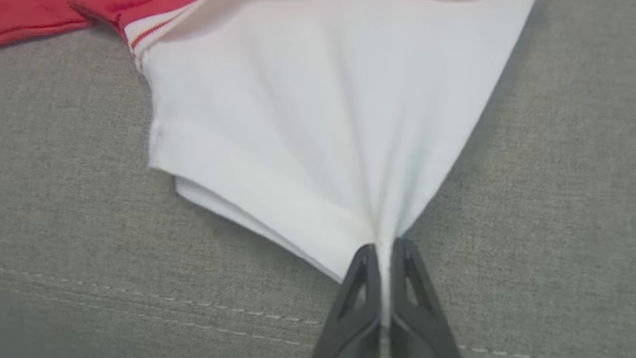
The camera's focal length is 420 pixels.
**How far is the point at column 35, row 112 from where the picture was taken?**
Maybe 0.21 m.

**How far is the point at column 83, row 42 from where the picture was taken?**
Maybe 0.22 m.

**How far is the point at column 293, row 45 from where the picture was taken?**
Maybe 0.16 m.

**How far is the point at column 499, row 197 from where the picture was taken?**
Maybe 0.12 m.

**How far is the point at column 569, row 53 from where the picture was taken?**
Maybe 0.14 m.

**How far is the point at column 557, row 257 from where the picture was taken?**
Maybe 0.11 m.

